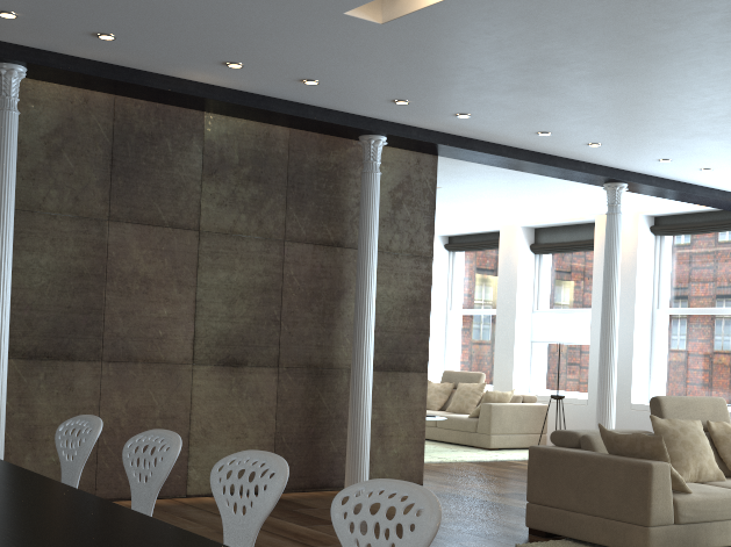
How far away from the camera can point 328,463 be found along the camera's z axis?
27.4ft

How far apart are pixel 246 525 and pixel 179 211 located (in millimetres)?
4832

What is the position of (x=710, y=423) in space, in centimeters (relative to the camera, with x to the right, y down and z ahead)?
(245, 107, 736)

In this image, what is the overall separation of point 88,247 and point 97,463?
5.02 ft

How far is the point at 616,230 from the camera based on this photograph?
33.0ft

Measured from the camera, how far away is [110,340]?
287 inches

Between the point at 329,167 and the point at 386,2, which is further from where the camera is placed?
the point at 329,167

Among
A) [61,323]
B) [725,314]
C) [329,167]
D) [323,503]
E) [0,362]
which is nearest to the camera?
[0,362]

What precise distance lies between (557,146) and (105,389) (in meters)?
4.37

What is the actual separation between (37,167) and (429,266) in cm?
352

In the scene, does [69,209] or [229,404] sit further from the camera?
[229,404]

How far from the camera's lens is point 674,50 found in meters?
6.15

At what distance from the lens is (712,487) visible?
667 cm

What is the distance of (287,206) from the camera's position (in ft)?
26.9

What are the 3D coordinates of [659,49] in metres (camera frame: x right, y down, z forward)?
(1.71, -1.30, 6.14)

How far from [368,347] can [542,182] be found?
3538 millimetres

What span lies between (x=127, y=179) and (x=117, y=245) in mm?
483

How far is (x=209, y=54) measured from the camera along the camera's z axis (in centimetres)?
659

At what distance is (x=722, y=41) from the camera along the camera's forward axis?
5.95 meters

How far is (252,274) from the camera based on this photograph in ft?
26.2

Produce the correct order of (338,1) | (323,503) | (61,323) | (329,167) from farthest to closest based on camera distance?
1. (329,167)
2. (323,503)
3. (61,323)
4. (338,1)

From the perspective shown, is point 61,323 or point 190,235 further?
point 190,235

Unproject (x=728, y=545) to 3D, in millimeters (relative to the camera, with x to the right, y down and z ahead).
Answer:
(2268, 1703, 6438)
